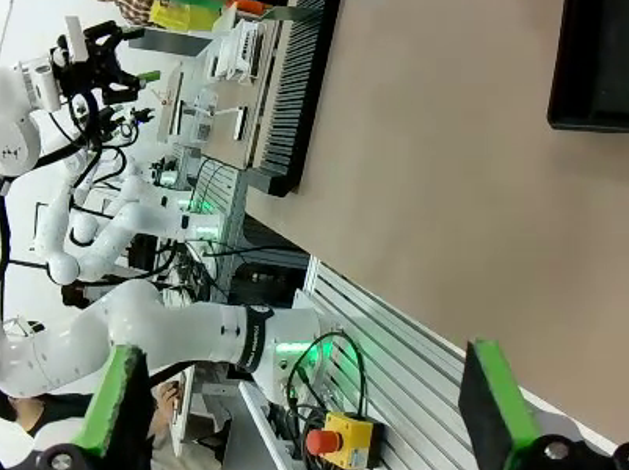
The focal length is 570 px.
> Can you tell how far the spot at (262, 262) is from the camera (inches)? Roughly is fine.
84
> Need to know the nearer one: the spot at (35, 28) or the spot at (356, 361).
spot at (356, 361)
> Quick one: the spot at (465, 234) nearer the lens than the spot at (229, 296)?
yes
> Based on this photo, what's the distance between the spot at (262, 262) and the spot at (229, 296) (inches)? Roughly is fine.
8
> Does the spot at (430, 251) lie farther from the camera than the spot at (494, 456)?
yes
